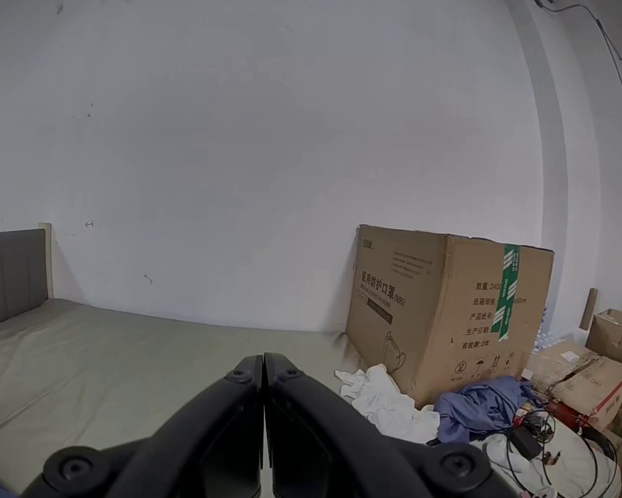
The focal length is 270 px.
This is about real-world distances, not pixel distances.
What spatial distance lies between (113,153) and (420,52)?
1.648 m

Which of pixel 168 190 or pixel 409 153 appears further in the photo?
pixel 409 153

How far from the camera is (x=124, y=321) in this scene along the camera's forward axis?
36.15 inches

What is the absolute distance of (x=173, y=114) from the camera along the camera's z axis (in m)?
0.976

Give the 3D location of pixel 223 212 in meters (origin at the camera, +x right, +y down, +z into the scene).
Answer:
(-0.363, -0.152, 1.072)

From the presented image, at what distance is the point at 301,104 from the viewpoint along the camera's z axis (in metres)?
1.075

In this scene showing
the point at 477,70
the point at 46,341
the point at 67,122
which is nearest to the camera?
the point at 46,341

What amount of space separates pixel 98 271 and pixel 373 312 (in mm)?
1222

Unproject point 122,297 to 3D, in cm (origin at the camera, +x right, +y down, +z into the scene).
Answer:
(-85.8, 23.7, 102.5)

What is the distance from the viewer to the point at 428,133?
47.07 inches

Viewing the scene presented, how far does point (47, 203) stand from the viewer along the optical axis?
2.905 ft

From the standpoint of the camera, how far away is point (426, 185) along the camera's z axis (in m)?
1.223

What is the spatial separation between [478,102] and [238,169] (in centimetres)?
140.0

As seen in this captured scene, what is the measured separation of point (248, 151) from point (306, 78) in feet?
1.439

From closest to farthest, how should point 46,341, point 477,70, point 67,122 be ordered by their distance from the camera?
point 46,341
point 67,122
point 477,70

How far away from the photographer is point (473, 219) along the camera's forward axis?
1.299m

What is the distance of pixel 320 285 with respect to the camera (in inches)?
46.72

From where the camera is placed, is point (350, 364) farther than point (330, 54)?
No

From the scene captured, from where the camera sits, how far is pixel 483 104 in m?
1.242

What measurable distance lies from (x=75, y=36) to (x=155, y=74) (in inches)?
28.33

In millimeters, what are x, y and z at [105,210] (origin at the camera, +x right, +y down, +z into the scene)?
(-919, -173, 966)

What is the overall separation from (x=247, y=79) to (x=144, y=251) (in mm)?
901

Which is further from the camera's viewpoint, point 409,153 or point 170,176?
point 409,153
